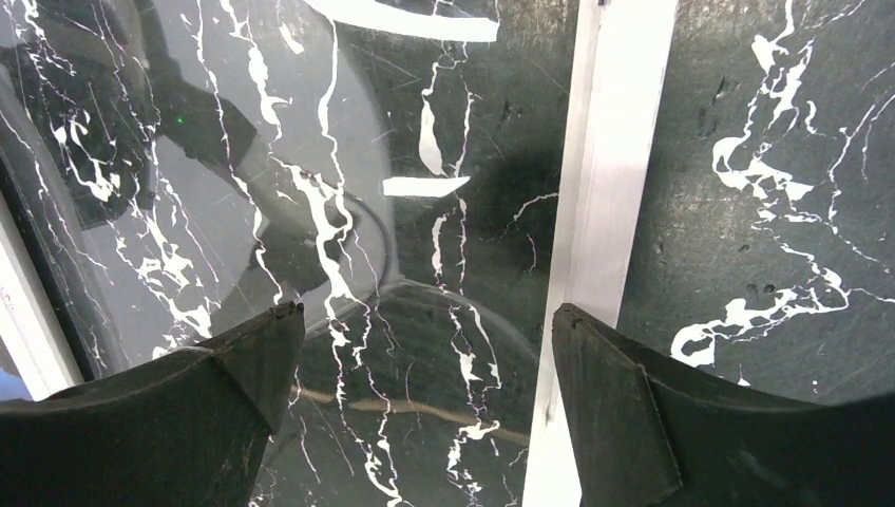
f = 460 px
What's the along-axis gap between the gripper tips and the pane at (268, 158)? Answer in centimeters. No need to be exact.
7
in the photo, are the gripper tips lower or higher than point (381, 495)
Higher
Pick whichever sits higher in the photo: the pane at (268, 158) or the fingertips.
The pane at (268, 158)
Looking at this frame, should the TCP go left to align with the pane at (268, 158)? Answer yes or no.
Yes
